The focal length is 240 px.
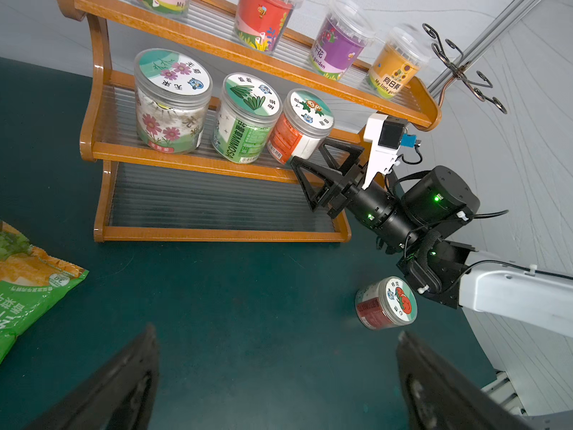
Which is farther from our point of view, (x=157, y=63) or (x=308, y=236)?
(x=308, y=236)

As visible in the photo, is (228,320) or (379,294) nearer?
(228,320)

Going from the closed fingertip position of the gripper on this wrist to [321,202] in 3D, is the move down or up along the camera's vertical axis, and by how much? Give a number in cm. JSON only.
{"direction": "up", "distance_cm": 6.5}

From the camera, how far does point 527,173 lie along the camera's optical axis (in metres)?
0.597

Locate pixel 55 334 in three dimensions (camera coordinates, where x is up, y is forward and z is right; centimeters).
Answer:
(-14.3, 30.3, -29.6)

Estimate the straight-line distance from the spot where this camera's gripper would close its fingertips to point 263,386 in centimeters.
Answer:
35.2

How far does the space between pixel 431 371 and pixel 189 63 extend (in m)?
0.344

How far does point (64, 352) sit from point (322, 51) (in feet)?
1.575

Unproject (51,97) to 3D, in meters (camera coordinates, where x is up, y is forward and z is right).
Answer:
(0.207, 0.432, -0.444)

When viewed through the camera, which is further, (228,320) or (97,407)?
(228,320)

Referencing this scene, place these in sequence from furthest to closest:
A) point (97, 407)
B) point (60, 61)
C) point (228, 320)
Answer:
1. point (60, 61)
2. point (228, 320)
3. point (97, 407)

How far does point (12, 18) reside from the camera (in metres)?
0.397

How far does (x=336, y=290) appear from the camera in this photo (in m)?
0.524

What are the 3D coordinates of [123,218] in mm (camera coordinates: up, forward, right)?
(-5, 392, -272)

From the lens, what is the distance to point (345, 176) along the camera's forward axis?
0.338m

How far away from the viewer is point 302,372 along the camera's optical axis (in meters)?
0.418

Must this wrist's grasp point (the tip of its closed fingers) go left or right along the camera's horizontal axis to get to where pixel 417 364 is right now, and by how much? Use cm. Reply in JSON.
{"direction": "right", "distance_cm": 4.8}

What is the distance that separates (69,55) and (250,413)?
2.287 feet

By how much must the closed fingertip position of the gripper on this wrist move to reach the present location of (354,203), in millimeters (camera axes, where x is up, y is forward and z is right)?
(63, 237, 95)

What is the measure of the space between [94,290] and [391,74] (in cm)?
50.8

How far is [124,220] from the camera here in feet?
1.283

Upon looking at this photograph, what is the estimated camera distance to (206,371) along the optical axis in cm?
35.8

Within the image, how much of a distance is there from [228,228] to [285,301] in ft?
0.561

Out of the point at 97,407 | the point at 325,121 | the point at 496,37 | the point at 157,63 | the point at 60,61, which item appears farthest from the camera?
the point at 496,37

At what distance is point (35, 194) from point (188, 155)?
25.7 centimetres

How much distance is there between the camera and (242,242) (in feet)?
1.559

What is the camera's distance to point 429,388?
0.264ft
